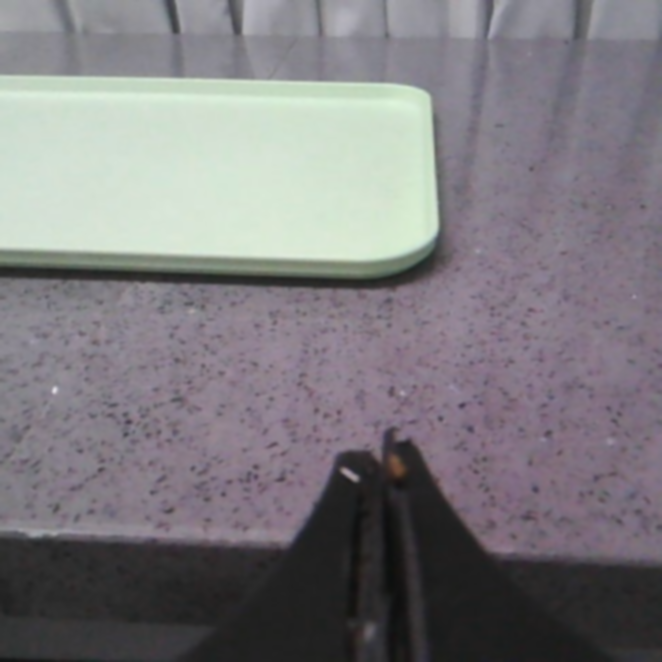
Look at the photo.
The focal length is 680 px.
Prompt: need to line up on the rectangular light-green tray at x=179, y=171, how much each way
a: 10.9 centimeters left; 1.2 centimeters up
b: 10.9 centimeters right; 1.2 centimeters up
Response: a

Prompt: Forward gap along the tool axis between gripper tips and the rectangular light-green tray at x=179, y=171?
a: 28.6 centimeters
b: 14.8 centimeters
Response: a

